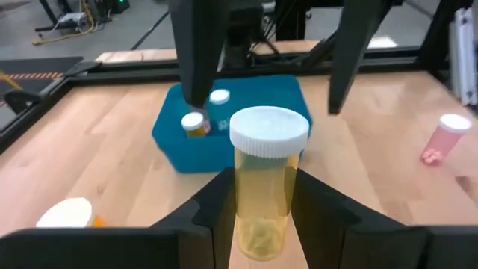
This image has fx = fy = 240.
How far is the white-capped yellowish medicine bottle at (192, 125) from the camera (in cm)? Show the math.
Real size ≈ 2.6 cm
Endpoints: (182, 126), (203, 124)
Size in the image = √((203 - 182)² + (126 - 124)²) = 21 px
Distance from the camera = focal length · real size / size in the image = 240 · 2.6 / 21 = 29.7 cm
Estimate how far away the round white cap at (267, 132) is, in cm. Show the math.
Real size ≈ 2.6 cm
Endpoints: (230, 132), (308, 132)
Size in the image = 308 - 230 = 78 px
Distance from the camera = focal length · real size / size in the image = 240 · 2.6 / 78 = 8.0 cm
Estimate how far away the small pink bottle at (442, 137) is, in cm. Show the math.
Real size ≈ 6.5 cm
Endpoints: (422, 161), (461, 115)
Size in the image = √((461 - 422)² + (161 - 115)²) = 60 px
Distance from the camera = focal length · real size / size in the image = 240 · 6.5 / 60 = 26.0 cm
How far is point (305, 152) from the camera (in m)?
0.326
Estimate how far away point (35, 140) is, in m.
0.394
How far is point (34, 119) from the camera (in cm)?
42.9
